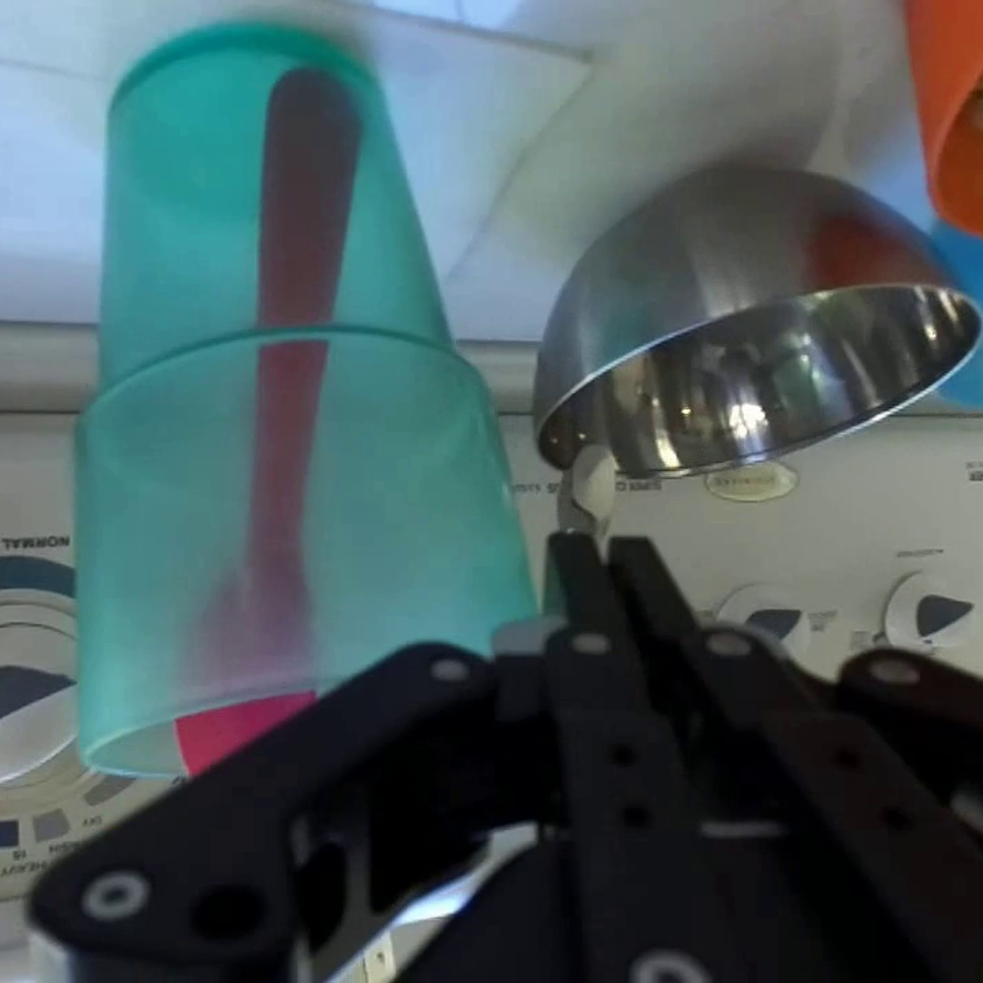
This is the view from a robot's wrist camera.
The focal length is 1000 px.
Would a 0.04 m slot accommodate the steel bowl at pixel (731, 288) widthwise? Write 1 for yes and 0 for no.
0
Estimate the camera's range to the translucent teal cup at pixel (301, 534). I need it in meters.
0.159 m
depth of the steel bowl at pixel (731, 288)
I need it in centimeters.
23.3 cm
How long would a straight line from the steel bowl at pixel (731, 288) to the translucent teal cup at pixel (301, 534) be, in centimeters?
13.0 cm
